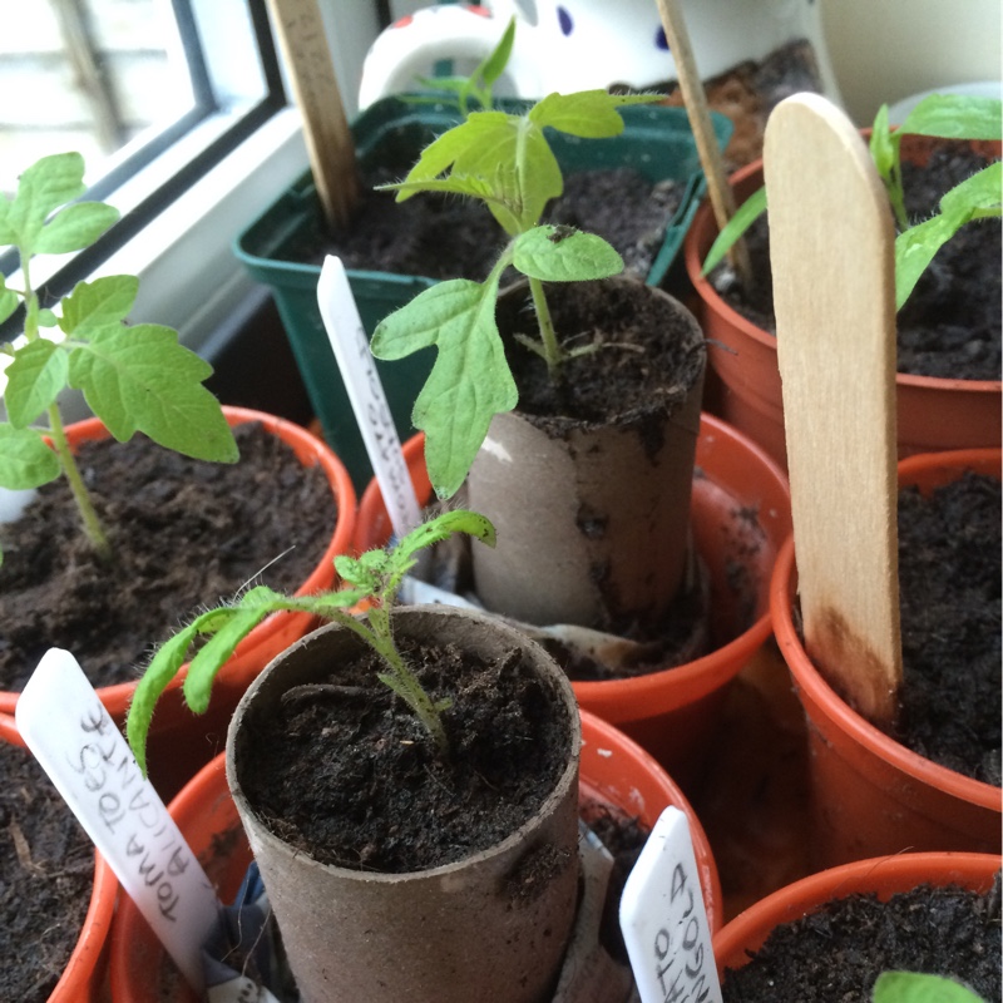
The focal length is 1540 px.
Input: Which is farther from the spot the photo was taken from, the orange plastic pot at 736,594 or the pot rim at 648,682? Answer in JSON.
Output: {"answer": "orange plastic pot"}
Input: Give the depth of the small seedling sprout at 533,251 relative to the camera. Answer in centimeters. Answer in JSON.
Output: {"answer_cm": 23.2}
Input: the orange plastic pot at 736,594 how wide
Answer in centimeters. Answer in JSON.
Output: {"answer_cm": 8.7}
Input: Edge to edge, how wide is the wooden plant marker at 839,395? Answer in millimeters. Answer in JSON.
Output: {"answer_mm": 16}
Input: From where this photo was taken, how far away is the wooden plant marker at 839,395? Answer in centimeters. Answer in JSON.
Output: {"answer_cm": 22.6}
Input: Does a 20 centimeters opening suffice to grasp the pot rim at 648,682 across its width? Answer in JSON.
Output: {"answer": true}
